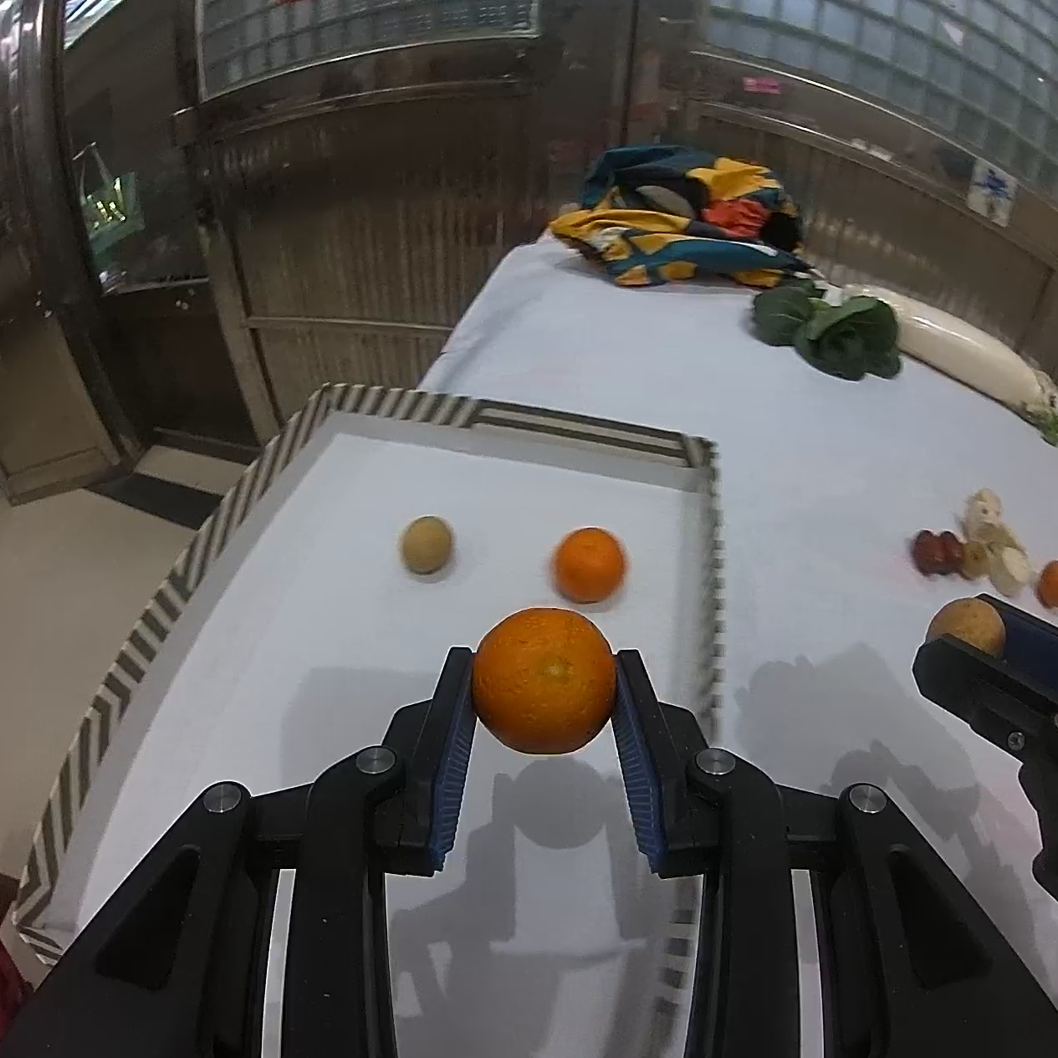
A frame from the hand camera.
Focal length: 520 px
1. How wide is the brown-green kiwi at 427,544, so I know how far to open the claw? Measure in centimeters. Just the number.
2.5
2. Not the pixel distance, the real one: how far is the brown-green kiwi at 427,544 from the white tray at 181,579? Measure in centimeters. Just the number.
11.6
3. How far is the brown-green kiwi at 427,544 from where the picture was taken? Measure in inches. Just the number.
8.8
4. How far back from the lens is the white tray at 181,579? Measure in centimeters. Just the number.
18.8
